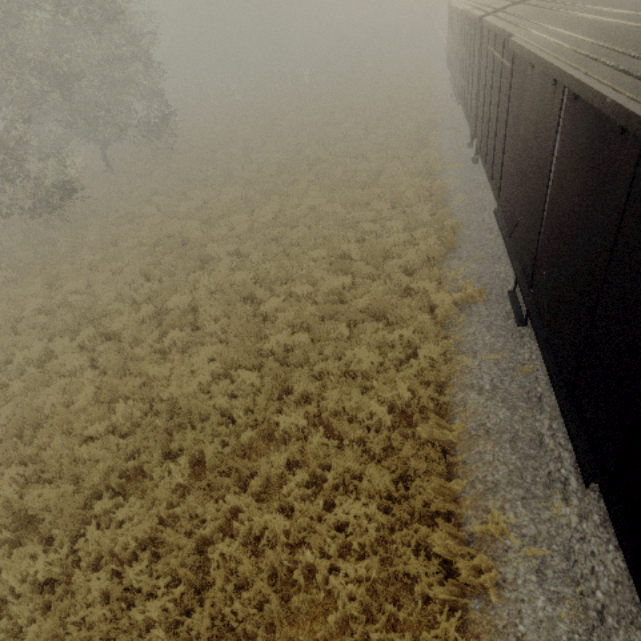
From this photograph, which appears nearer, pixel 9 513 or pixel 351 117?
pixel 9 513

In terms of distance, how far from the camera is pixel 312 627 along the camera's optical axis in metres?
5.69

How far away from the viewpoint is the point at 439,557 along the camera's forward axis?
20.1ft

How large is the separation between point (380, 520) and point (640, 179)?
17.7 feet

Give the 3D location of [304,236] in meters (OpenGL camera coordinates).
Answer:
(-0.58, 2.93, -14.95)

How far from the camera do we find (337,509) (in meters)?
6.40

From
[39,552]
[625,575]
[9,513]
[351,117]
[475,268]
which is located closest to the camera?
[625,575]

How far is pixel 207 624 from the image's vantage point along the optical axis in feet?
18.0

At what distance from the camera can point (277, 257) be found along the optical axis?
13557mm

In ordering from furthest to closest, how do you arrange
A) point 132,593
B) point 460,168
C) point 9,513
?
point 460,168, point 9,513, point 132,593

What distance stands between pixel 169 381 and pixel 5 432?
3.71m

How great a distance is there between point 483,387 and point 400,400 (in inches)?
60.7

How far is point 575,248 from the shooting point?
5465 millimetres

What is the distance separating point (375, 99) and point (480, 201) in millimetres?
21435

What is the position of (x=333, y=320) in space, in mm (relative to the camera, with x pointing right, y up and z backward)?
(321, -2, -10651)

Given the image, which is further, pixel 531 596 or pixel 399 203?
pixel 399 203

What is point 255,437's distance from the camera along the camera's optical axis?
8.26m

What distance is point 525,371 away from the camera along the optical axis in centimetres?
803

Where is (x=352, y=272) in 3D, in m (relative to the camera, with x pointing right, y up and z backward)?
(0.93, 1.41, -12.64)

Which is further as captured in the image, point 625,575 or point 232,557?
point 232,557

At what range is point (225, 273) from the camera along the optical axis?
13.3 metres
